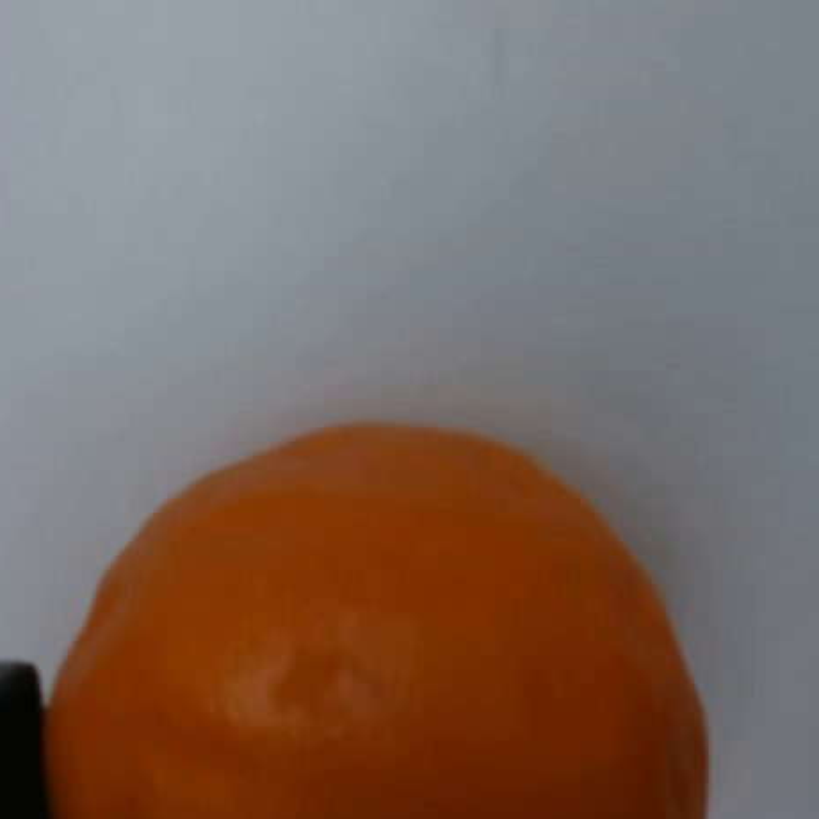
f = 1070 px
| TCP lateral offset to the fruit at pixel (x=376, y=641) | 1 cm to the left. |
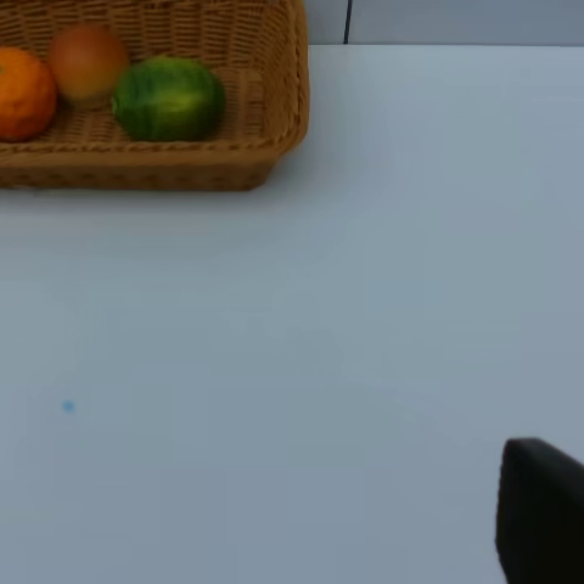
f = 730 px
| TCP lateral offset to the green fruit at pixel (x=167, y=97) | 3 cm to the left. |
